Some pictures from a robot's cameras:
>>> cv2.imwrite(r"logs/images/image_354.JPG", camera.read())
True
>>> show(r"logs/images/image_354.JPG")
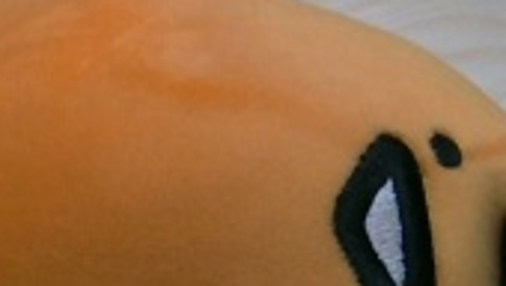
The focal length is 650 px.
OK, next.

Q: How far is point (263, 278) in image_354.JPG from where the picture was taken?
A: About 8.9 centimetres
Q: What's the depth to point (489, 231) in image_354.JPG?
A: About 10.4 centimetres
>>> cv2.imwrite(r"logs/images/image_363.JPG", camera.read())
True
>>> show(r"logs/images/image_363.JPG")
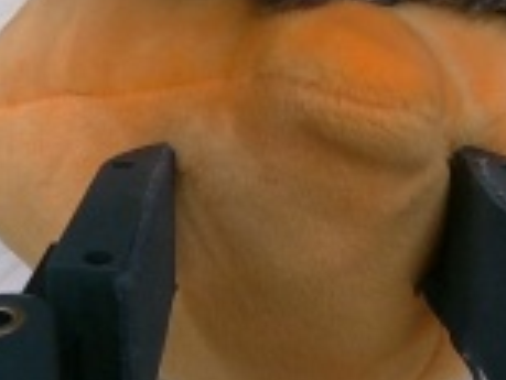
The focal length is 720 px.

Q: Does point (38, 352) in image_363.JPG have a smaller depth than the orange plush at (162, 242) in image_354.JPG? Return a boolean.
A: True
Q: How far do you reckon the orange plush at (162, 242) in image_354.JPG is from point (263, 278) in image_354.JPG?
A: About 1.5 centimetres
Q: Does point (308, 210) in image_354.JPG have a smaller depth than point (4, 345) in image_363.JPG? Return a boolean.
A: False
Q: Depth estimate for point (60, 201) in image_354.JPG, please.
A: About 8.7 centimetres
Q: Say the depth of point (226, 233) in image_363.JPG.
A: About 9.7 centimetres
